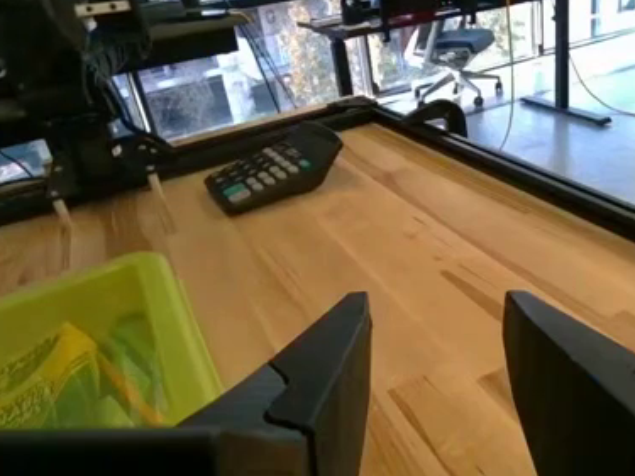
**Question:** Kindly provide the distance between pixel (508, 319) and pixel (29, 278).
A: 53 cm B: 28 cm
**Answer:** A

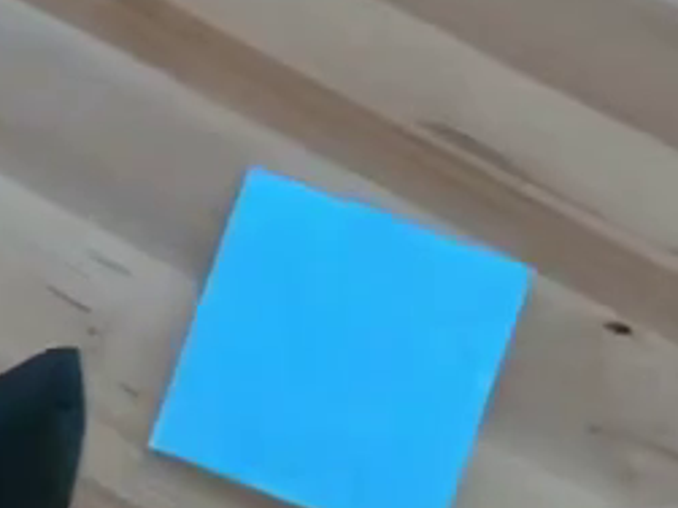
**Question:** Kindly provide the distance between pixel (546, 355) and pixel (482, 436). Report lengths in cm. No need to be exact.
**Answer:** 3 cm.

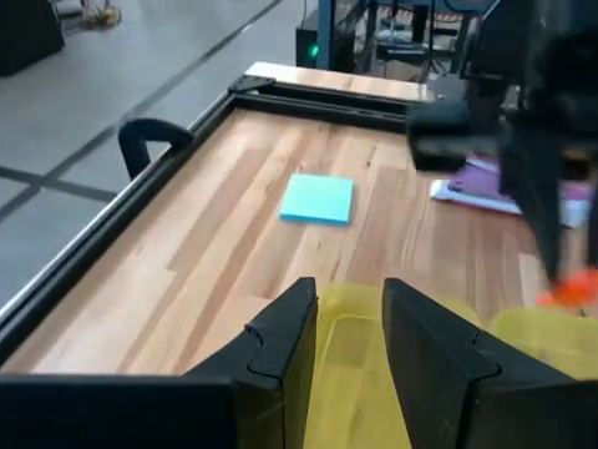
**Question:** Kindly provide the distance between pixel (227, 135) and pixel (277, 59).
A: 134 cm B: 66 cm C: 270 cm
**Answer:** C

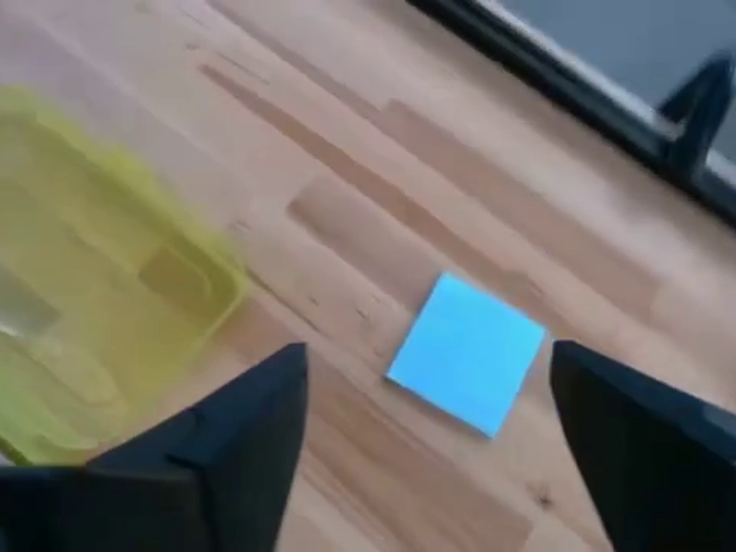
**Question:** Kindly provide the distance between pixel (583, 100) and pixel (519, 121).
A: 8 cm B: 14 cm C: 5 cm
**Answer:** C

